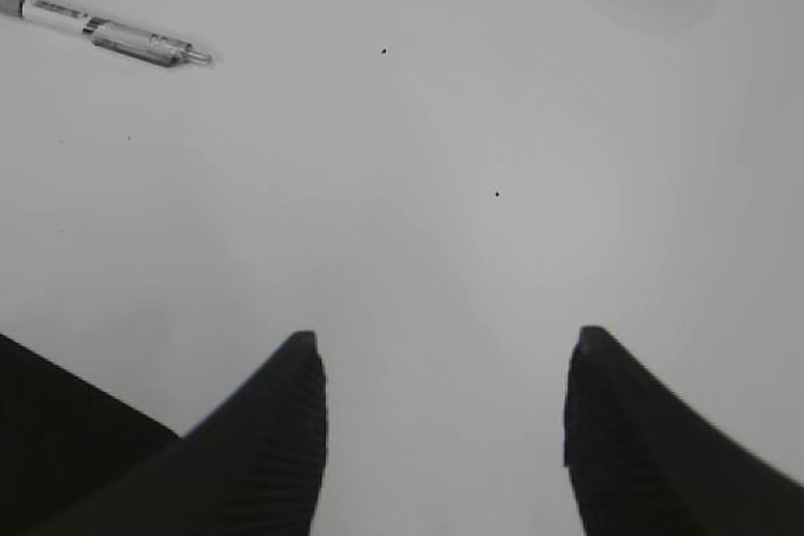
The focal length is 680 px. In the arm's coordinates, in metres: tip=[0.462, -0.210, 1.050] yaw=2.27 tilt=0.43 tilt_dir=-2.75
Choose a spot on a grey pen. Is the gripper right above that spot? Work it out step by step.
Grey pen: at (160, 49)
Spot straight below the gripper: (366, 243)
Gap right in the picture ≈ -0.108 m
Gap up in the picture ≈ 0.104 m
Picture right, in the arm's axes = (cos(yaw), sin(yaw)) = (cos(2.27), sin(2.27)) = (-0.644, 0.765)
Picture up, in the arm's axes = (-sin(yaw), cos(yaw)) = (-0.765, -0.644)
Move = gap right × picture right + gap up × picture up = -0.108 × (-0.644, 0.765) + 0.104 × (-0.765, -0.644) = (-0.010, -0.150) m
Goal = tip + move = (0.462, -0.210) + (-0.010, -0.150) = (0.452, -0.360) m
Length of the move = √((-0.010)² + (-0.150)²) = 0.150 m
Lined up (within 0.02 m)? 0.150 ≥ 0.02, so no
